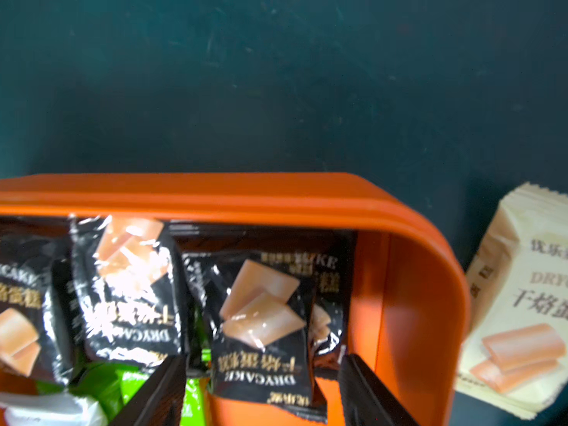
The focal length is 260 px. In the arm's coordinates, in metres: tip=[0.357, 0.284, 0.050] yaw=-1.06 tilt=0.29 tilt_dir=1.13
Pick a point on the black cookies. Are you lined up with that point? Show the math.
Black cookies: at (262, 320)
Going straight down, the gripper lands at: (265, 372)
Offset right in the picture ≈ -0.001 m
Offset up in the picture ≈ 0.021 m
Picture right, in the arm's axes = (cos(yaw), sin(yaw)) = (cos(-1.06), sin(-1.06)) = (0.489, -0.872)
Picture up, in the arm's axes = (-sin(yaw), cos(yaw)) = (0.872, 0.489)
Move = offset right × picture right + offset up × picture up = -0.001 × (0.489, -0.872) + 0.021 × (0.872, 0.489) = (0.018, 0.011) m
Goal = tip + move = (0.357, 0.284) + (0.018, 0.011) = (0.375, 0.295) m
Length of the move = √(0.018² + 0.011²) = 0.021 m
Lined up (within 0.02 m)? 0.021 ≥ 0.02, so no
